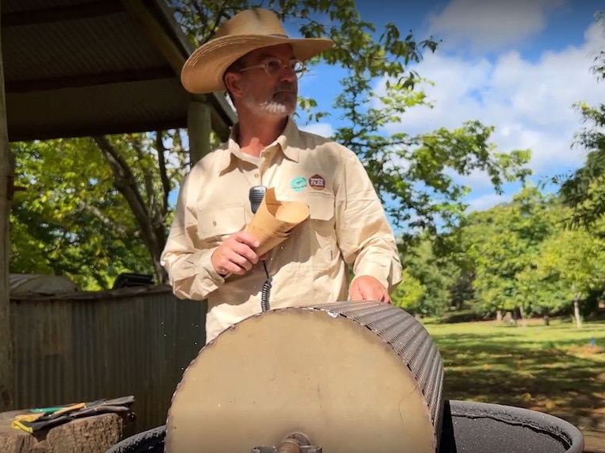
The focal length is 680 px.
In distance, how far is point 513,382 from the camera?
44.7 ft

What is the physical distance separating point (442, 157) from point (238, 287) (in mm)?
11803

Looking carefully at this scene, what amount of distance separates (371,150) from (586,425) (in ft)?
24.4

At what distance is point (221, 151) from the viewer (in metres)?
2.32

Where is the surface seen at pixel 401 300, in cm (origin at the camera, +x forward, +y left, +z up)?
(3217, -464, -349)

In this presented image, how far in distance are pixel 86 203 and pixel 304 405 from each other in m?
14.5

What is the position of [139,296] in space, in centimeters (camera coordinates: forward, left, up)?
(618, 147, -63)

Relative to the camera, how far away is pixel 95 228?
61.1 ft

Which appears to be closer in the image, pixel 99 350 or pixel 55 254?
pixel 99 350

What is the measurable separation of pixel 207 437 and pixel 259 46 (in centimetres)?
136

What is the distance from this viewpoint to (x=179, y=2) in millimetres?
9770

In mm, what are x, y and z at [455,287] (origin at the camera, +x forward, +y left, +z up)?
(50348, -11287, -4479)

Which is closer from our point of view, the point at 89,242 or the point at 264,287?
the point at 264,287

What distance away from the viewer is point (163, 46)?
562 cm

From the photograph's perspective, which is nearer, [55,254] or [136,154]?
[136,154]

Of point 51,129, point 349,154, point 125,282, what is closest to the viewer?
point 349,154

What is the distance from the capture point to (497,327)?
3897 cm

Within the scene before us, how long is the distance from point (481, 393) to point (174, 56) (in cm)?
858

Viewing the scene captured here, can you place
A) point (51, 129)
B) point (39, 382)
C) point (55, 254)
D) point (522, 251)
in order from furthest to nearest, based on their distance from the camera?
point (522, 251) > point (55, 254) > point (51, 129) > point (39, 382)

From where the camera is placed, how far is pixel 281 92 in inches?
88.2

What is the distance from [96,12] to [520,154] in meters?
14.7

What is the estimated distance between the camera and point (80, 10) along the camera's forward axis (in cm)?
550

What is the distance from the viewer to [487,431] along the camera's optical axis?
2055 mm
